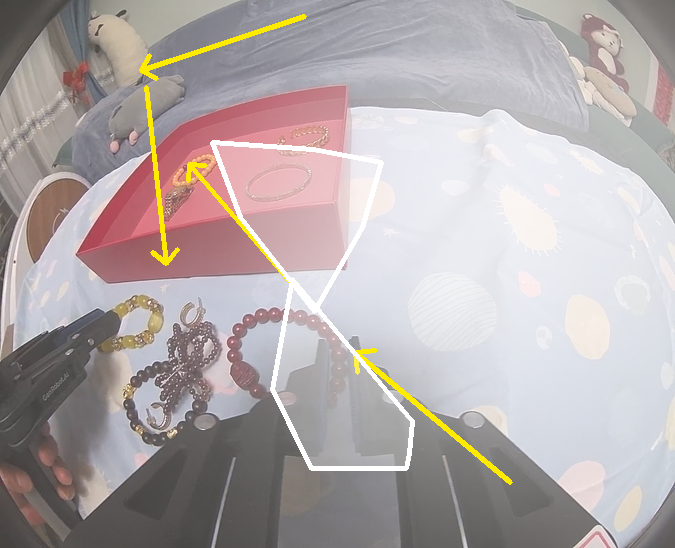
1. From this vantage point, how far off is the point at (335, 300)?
approx. 14.2cm
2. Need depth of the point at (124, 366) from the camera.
approx. 13.3cm
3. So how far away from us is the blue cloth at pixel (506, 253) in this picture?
approx. 13.6cm
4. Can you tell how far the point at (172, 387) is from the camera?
approx. 11.6cm
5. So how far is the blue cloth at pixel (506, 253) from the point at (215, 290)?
approx. 18.6cm
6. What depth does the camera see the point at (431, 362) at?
approx. 11.5cm
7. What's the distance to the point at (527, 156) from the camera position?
approx. 21.0cm
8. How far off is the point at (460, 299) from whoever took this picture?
approx. 12.9cm
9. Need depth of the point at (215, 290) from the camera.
approx. 15.8cm
